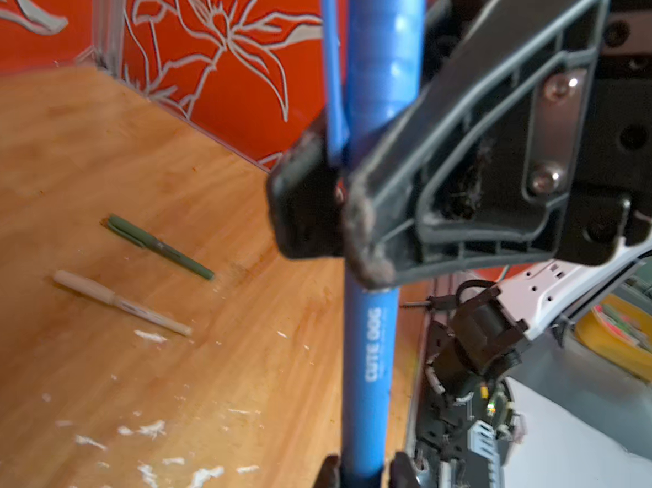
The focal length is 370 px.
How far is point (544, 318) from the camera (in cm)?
40.4
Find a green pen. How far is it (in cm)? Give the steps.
Position in the image: (121, 227)
Edge pixels: (107, 219), (212, 277)
Apparent size = sqrt((212 - 107)^2 + (277 - 219)^2) = 120 px
True size ≈ 13.7 cm
Depth = focal length * true size / apparent size = 370 * 13.7 / 120 = 42.2 cm
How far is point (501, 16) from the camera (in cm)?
8.0
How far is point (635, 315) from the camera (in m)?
0.891
